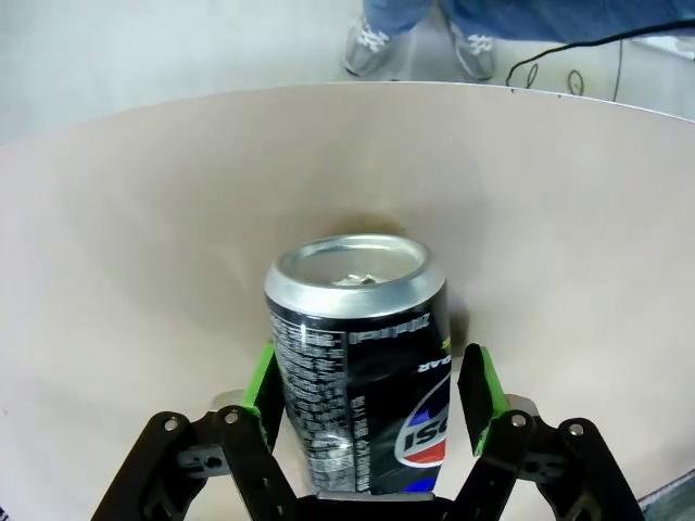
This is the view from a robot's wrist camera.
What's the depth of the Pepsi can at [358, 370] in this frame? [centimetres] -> roughly 9.6 centimetres
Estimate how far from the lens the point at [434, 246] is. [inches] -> roughly 5.3 inches
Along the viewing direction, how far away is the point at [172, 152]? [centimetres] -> roughly 11.7 centimetres
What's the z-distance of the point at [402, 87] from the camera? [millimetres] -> roughly 114 millimetres
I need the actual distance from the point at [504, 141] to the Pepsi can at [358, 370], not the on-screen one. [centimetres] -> roughly 8.8 centimetres
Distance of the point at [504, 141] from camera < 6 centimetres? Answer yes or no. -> no
